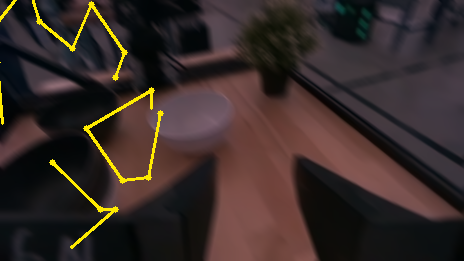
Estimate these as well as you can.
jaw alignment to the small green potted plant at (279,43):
Right 3.4in; up 2.1in
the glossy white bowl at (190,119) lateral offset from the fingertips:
Left 3.9in
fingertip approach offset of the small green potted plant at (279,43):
16.2in
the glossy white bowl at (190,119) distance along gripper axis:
15.2in
